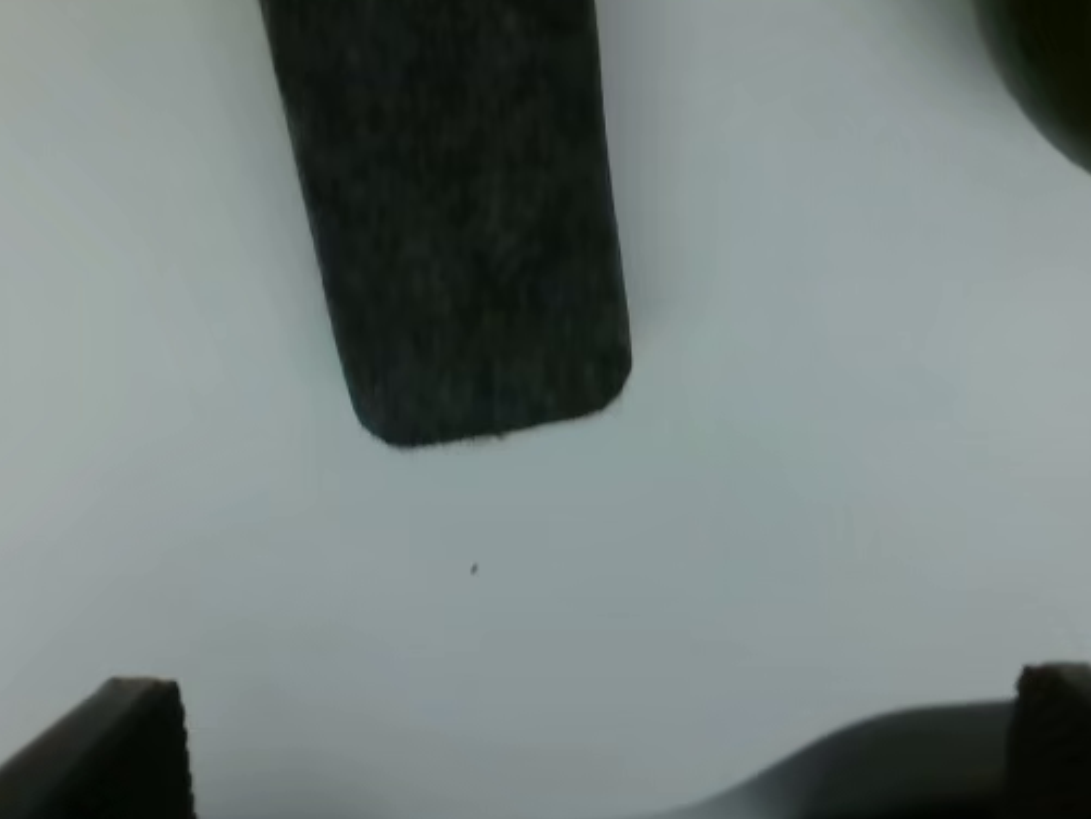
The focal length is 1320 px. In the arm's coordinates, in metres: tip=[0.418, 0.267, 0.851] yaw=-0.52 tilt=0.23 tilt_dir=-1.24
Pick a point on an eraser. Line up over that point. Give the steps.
Eraser: at (440, 147)
Where the gripper would land: (460, 236)
Gap right in the image ≈ -0.002 m
Gap up in the image ≈ 0.015 m
Image right, in the arm's axes = (cos(yaw), sin(yaw)) = (cos(-0.52), sin(-0.52)) = (0.868, -0.497)
Image up, in the arm's axes = (-sin(yaw), cos(yaw)) = (0.497, 0.868)
Move = gap right × image right + gap up × image up = -0.002 × (0.868, -0.497) + 0.015 × (0.497, 0.868) = (0.006, 0.014) m
Goal = tip + move = (0.418, 0.267) + (0.006, 0.014) = (0.424, 0.281) m
Length of the move = √(0.006² + 0.014²) = 0.015 m
Lined up before moving (within 0.02 m)? 0.015 < 0.02, so yes
